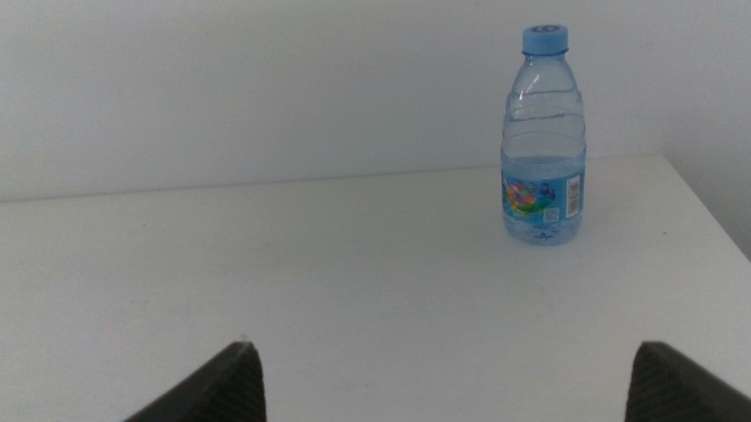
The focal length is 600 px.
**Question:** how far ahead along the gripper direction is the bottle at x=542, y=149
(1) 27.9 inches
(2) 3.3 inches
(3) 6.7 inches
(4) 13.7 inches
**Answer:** (4)

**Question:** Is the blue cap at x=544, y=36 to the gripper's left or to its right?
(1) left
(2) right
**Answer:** (2)

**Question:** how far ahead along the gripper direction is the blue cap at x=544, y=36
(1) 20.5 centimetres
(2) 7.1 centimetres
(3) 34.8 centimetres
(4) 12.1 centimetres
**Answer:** (3)

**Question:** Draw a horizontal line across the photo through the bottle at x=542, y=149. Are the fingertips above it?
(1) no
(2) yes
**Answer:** (1)

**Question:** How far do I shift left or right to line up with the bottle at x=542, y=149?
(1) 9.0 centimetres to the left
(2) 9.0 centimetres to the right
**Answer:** (2)

